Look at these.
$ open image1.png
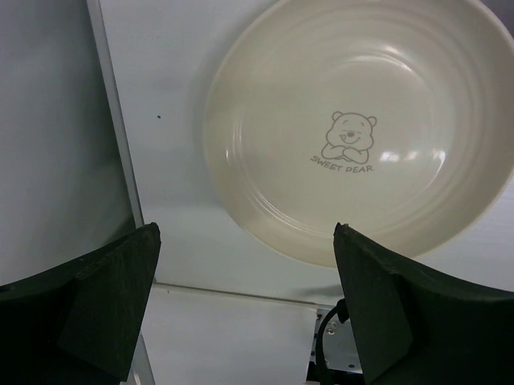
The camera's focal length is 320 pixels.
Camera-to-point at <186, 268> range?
About 12.3 inches.
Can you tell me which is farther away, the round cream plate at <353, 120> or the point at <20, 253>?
The point at <20, 253> is deeper.
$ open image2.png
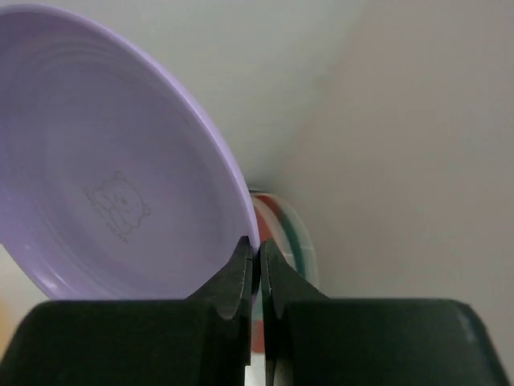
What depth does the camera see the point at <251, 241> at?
The point at <251, 241> sits about 5.1 inches away.
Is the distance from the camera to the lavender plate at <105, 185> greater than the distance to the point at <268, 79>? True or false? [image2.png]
false
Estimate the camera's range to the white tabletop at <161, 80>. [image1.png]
Somewhere near 8.9 inches.
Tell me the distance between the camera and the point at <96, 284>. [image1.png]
Looks like 3.6 inches.
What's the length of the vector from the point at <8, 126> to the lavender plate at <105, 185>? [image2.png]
It comes to 2.2 inches.
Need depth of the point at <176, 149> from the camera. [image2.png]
Depth: 5.6 inches.
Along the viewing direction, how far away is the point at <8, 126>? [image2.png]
6.3 inches, roughly.
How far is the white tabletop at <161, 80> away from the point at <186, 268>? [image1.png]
7.1 inches or so.
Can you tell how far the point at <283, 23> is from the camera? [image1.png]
It's roughly 7.6 inches from the lens.
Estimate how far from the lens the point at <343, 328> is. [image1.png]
Approximately 11.7 inches.
